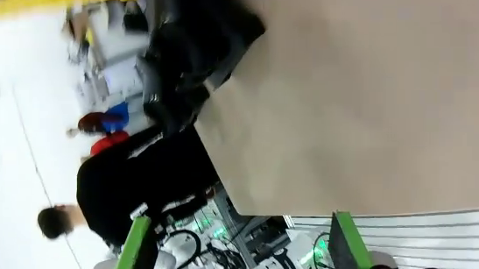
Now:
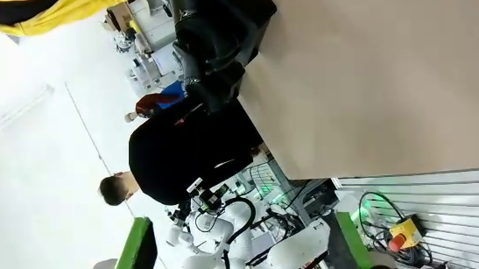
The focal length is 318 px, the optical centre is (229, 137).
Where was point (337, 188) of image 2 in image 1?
[289, 227]
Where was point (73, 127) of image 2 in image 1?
[14, 134]
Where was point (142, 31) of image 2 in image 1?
[96, 45]
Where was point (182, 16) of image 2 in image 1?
[162, 23]
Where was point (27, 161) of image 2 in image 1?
out of view
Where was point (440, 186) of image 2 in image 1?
[408, 229]
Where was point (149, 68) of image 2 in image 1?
[97, 85]
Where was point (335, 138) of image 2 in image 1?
[307, 173]
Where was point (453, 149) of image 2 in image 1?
[447, 190]
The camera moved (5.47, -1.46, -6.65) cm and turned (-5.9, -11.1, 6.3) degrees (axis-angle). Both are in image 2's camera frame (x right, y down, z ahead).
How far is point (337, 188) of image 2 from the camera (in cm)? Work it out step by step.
In image 1: (289, 227)
Lens distortion: too large to triangulate
Depth by eye ≈ 121.2 cm
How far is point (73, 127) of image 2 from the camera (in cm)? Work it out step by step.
In image 1: (14, 134)
Lens distortion: too large to triangulate
Depth by eye ≈ 532.8 cm
